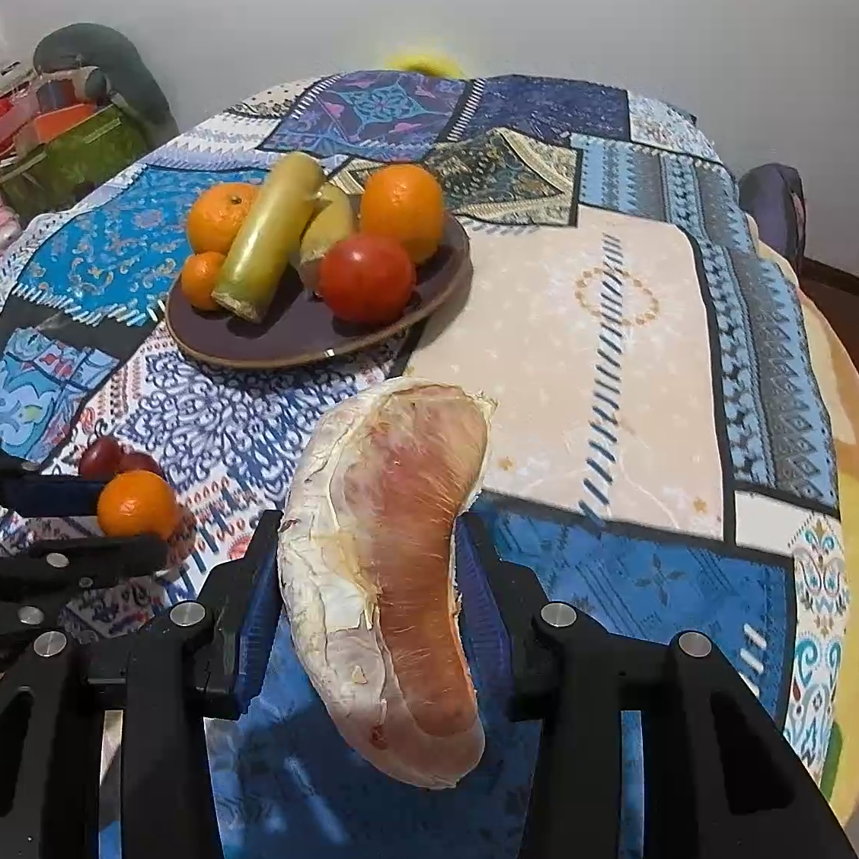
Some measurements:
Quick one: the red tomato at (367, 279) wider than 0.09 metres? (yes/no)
No
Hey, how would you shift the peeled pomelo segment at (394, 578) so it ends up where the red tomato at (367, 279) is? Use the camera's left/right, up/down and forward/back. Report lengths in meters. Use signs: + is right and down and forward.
[-0.006, -0.100, 0.118]
